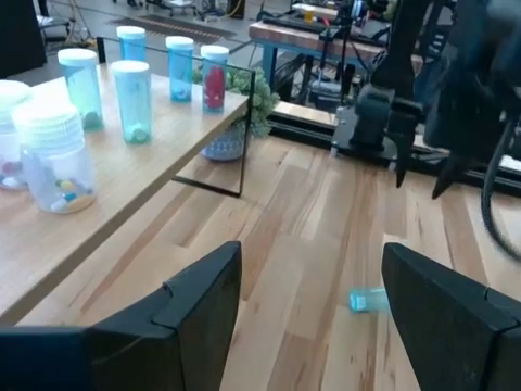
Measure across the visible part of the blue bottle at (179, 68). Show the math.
Physical span ≈ 6.5 cm
Endpoints: (179, 36), (179, 101)
Apparent span = 101 − 36 = 65 px
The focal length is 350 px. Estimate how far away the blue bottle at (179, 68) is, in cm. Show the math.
Distance = focal length × physical span / apparent span = 350 × 6.5 / 65 = 35.0 cm
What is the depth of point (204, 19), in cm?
507.8
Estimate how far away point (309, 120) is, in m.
0.709
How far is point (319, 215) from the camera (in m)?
0.493
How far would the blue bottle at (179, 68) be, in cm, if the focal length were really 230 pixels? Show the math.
Distance = focal length × physical span / apparent span = 230 × 6.5 / 65 = 23.0 cm
